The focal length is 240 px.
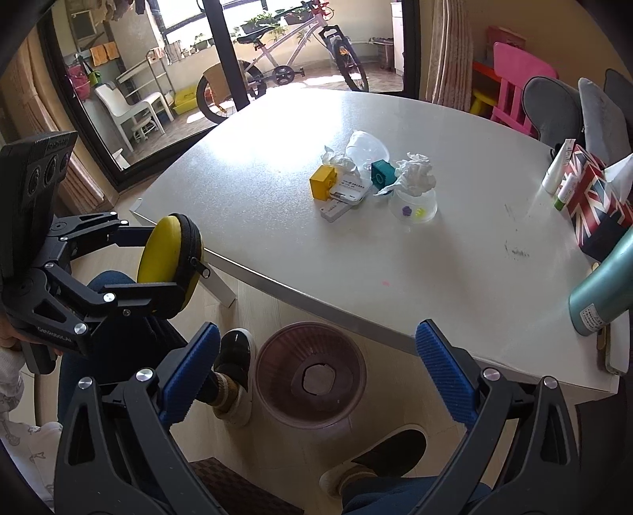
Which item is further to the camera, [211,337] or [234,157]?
[234,157]

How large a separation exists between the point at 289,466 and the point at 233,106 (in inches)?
76.49

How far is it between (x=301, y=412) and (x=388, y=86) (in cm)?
223.3

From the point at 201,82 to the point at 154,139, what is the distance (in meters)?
1.10

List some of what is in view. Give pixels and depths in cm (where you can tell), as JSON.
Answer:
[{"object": "glass balcony door", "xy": [222, 59]}, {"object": "translucent pinkish floor bin", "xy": [311, 376], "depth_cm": 56.9}]

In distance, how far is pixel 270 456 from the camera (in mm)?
473

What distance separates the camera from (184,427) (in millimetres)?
527

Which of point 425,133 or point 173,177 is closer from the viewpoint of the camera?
point 425,133

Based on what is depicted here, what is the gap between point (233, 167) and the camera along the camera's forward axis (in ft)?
1.26

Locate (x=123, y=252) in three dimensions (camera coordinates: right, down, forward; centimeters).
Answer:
(-103.6, -2.4, 100.3)

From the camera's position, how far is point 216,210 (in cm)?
32.6

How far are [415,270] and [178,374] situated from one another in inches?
8.63

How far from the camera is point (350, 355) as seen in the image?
0.49 meters

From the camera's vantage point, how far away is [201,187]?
369mm

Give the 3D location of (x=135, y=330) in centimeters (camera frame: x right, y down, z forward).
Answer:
(-23.4, 9.5, 23.8)

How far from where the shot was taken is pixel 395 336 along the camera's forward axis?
8.09 inches

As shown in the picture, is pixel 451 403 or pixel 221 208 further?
pixel 221 208

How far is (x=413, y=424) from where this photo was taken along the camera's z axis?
46.7 centimetres
